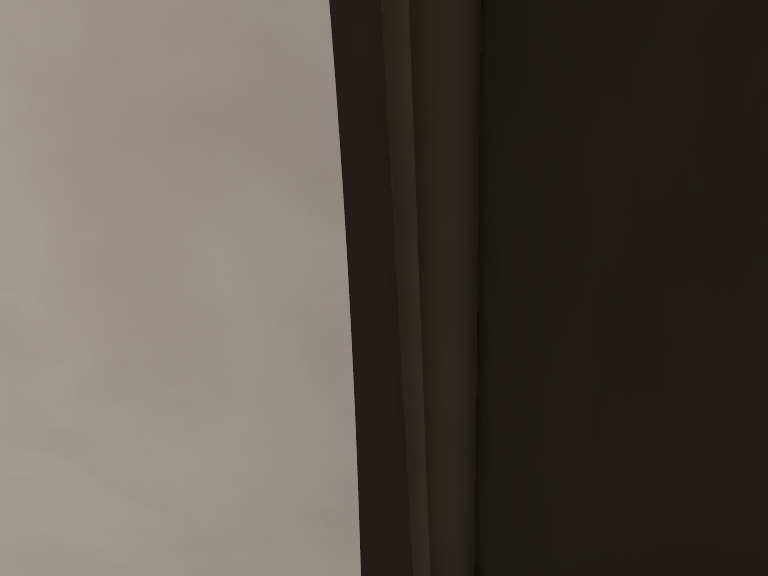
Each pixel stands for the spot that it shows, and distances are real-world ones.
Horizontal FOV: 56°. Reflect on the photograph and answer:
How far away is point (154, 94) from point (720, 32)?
0.686 meters

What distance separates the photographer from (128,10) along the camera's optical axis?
2.551 ft

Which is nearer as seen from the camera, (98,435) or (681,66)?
(681,66)

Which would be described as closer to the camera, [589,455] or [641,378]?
[641,378]

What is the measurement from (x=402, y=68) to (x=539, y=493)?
482 millimetres

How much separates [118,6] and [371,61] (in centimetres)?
81.1

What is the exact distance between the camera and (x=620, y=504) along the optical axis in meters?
0.440

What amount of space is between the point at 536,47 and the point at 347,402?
0.615 meters

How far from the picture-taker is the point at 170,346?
39.65 inches

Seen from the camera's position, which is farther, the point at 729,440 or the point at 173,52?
the point at 173,52

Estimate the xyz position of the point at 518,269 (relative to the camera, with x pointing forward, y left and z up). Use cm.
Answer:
(76.3, -14.3, 2.0)

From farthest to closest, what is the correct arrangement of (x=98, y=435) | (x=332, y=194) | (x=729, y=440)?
(x=98, y=435) > (x=332, y=194) > (x=729, y=440)

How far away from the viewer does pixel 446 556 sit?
1499mm

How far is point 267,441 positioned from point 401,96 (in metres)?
0.566

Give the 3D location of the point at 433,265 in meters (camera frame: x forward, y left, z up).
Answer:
(1.140, -0.078, 0.036)

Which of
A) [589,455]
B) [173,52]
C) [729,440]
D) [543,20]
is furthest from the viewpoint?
[173,52]

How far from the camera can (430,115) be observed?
101.5 centimetres

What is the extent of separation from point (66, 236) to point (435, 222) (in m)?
0.519

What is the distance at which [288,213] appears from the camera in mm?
904

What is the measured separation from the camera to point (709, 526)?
31.1 centimetres

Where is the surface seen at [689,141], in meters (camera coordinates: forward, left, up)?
(0.309, -0.131, 0.063)

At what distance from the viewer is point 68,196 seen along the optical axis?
2.915 feet

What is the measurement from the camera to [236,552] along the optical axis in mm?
1231
